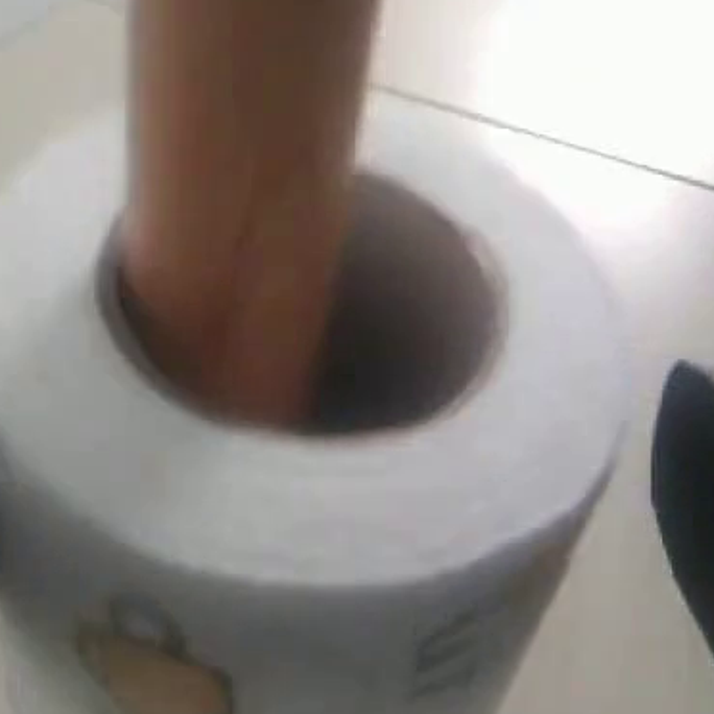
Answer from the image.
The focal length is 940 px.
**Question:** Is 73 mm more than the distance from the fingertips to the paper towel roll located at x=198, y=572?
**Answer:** Yes.

